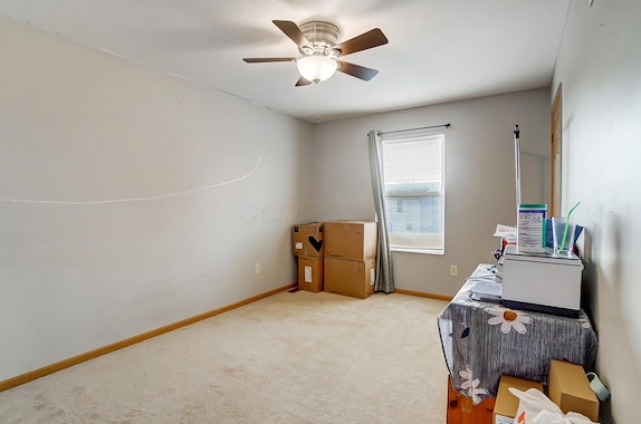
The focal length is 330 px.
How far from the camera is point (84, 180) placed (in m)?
2.37

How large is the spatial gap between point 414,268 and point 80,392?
3421mm

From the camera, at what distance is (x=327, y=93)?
3489 millimetres

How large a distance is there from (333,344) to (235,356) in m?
0.78

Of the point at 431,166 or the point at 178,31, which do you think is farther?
the point at 431,166

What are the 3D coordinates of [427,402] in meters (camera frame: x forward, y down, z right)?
(1.90, 1.10, 0.61)

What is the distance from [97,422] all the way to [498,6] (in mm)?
3249

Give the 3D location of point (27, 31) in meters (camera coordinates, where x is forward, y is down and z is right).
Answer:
(2.08, -1.17, -1.91)

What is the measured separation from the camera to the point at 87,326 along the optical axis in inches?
93.7

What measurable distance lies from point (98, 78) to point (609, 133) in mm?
3026

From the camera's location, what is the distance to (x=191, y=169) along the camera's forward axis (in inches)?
123

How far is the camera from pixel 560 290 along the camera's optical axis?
1259 millimetres

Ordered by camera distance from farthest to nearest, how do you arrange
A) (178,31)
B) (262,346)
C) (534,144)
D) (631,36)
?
(534,144), (262,346), (178,31), (631,36)

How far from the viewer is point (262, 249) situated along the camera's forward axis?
3.98 metres

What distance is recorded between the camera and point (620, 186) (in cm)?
94

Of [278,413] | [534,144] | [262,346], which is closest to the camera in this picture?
[278,413]

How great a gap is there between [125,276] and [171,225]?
0.56 metres

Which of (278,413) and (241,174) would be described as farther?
(241,174)

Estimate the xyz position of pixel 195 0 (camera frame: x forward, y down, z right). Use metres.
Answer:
(1.87, -1.22, -0.72)

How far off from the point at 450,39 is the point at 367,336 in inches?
95.0

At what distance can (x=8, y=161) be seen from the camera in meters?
2.02

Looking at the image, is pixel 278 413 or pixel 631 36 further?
pixel 278 413

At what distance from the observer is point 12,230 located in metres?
2.04
